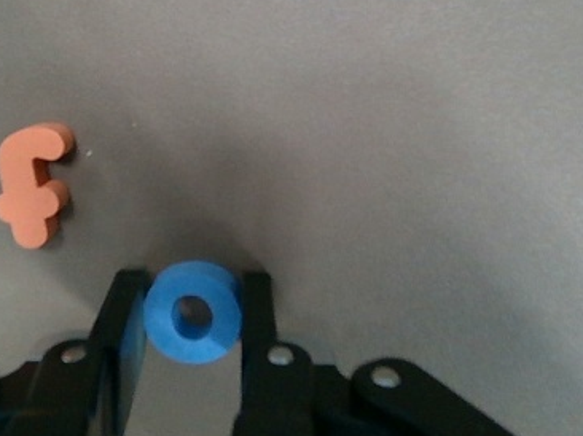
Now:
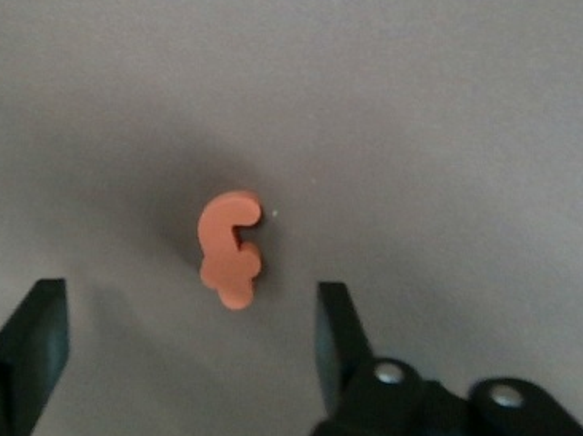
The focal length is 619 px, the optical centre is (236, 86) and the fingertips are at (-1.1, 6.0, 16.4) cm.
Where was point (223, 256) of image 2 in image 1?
[21, 190]
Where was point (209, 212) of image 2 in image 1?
[12, 140]
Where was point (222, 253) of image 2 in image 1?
[20, 187]
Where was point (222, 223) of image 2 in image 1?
[24, 154]
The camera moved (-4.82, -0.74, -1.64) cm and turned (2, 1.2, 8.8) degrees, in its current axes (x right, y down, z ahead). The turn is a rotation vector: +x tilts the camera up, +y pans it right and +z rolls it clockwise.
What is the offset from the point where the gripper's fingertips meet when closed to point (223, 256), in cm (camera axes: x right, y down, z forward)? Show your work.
Same point in image 1: (21, 190)
Lens distortion: small
With the camera's turn undone = (21, 190) rotated by (-2, -1.2, -8.8) degrees = (25, 246)
Disparity in x = 25 - 223 = -198 px
Pixels from centre = 25 - 236 = -211 px
Depth = (focal length × move right - pixels from centre × move ahead) / disparity = (619 × (-4.82) - (-211) × (-1.64)) / (-198) = (-2983.58 - 346.04) / (-198) = -3329.62 / (-198) = 16.8 cm
Right of the camera = (x - centre x) × depth / focal length = (223 - 236) × 16.8 / 619 = -0.4 cm
Down from the camera = (y - centre y) × depth / focal length = (256 - 86) × 16.8 / 619 = 4.6 cm
Offset = (right, down, depth) - fingertips = (-0.4, 4.6, 16.8) - (-1.1, 6.0, 16.4) = (0.7, -1.4, 0.4) cm
Between the fingers? maybe
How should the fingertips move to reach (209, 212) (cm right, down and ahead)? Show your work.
Same point in image 1: (12, 140)
Lens distortion: small
With the camera's turn undone = (12, 140) rotated by (-2, -1.2, -8.8) degrees = (9, 197)
Disparity in x = 9 - 209 = -200 px
Pixels from centre = 9 - 236 = -227 px
Depth = (focal length × move right - pixels from centre × move ahead) / disparity = (619 × (-4.82) - (-227) × (-1.64)) / (-200) = (-2983.58 - 372.28) / (-200) = -3355.86 / (-200) = 16.8 cm
Right of the camera = (x - centre x) × depth / focal length = (209 - 236) × 16.8 / 619 = -0.7 cm
Down from the camera = (y - centre y) × depth / focal length = (212 - 86) × 16.8 / 619 = 3.4 cm
Offset = (right, down, depth) - fingertips = (-0.7, 3.4, 16.8) - (-1.1, 6.0, 16.4) = (0.4, -2.6, 0.4) cm
Between the fingers? no
